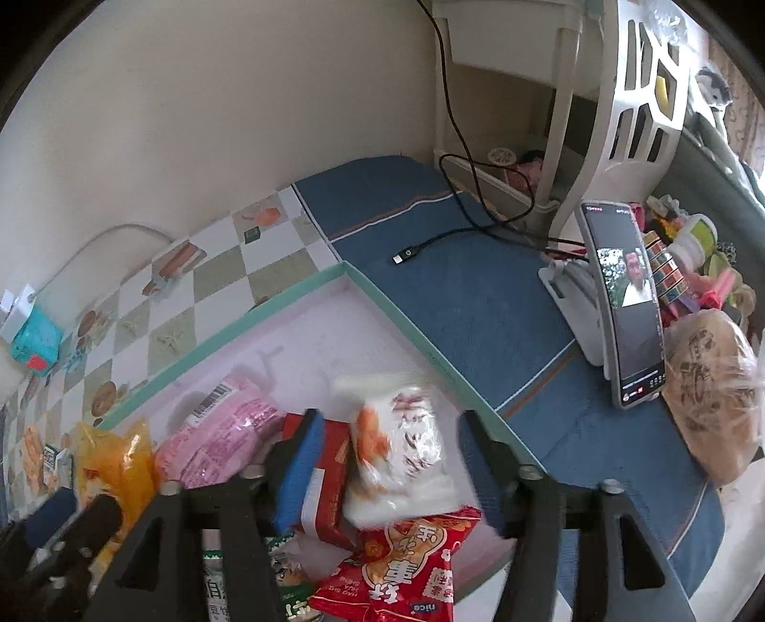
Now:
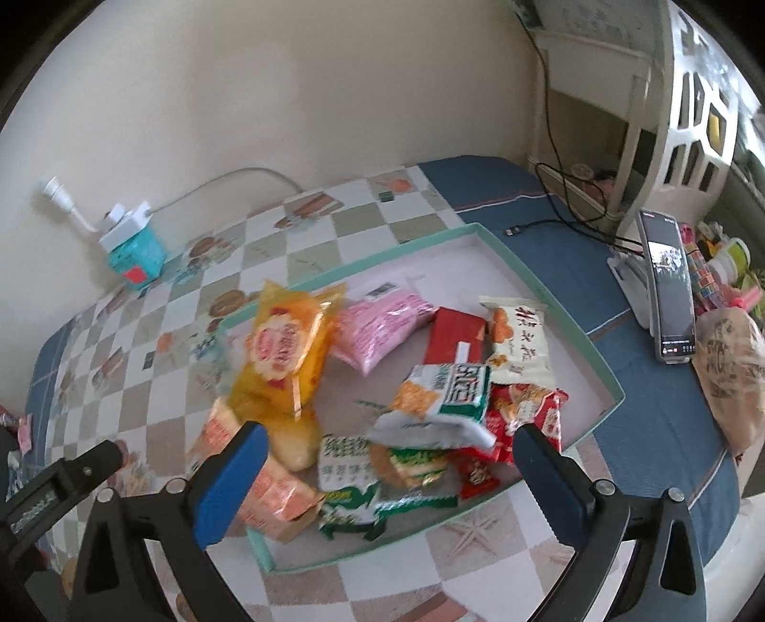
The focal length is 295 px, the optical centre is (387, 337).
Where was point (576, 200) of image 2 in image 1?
[493, 194]
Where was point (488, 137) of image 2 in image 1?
[381, 133]
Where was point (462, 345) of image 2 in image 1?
[315, 473]
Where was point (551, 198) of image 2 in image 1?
[460, 197]
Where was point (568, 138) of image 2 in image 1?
[482, 120]
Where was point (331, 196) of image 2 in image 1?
[195, 245]
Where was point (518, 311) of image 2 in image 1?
[396, 403]
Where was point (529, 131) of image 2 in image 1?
[432, 119]
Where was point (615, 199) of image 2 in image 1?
[544, 185]
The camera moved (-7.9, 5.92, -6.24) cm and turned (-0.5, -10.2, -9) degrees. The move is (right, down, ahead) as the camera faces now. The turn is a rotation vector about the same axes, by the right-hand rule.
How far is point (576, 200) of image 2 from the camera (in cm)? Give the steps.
In image 1: (493, 194)
Lens distortion: too large to triangulate
Estimated depth ≈ 36.1 cm
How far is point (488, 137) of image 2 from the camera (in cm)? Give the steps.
In image 1: (381, 133)
Lens distortion: too large to triangulate
Estimated depth ≈ 42.2 cm
